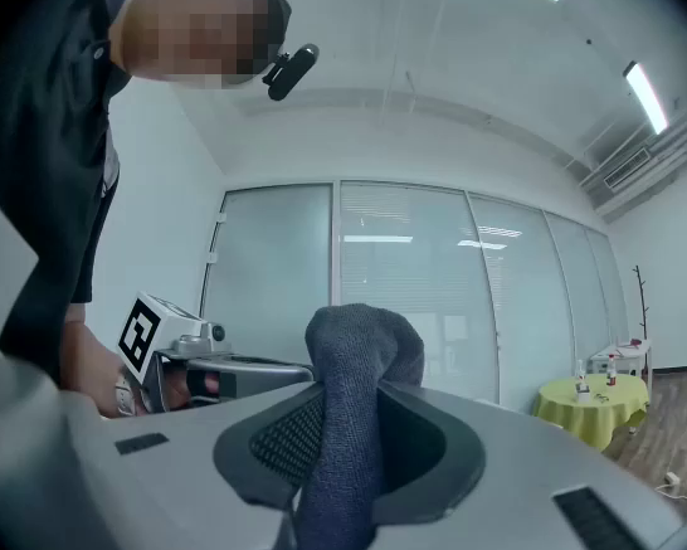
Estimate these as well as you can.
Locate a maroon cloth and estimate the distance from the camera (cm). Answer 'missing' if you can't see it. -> missing
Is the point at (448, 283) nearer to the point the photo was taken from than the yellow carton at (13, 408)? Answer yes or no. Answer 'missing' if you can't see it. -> missing
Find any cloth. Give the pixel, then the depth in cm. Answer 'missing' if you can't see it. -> (350, 429), 7.7 cm
